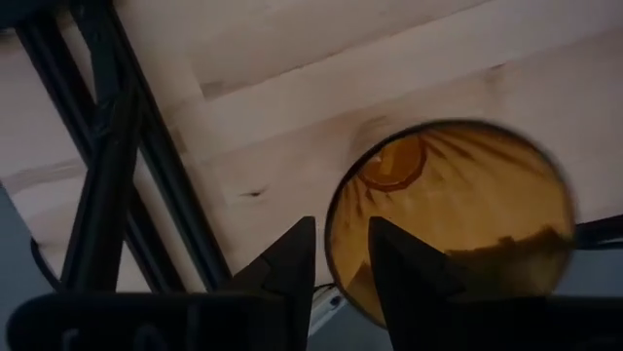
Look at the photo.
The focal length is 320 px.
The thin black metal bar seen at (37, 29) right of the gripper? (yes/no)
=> No.
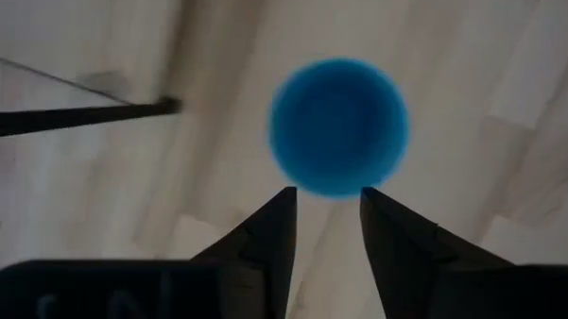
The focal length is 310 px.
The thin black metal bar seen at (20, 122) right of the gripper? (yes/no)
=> No.
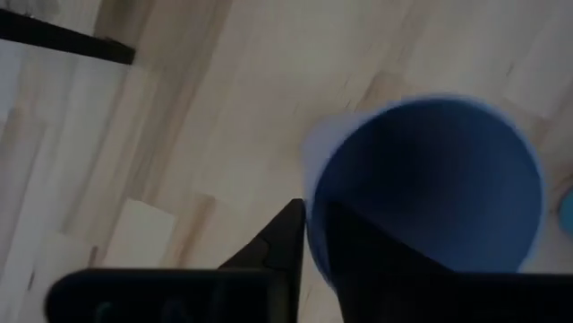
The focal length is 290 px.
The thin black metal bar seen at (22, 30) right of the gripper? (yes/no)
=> No.
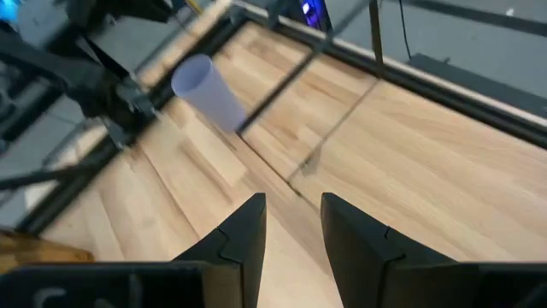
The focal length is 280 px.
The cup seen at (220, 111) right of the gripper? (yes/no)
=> No.
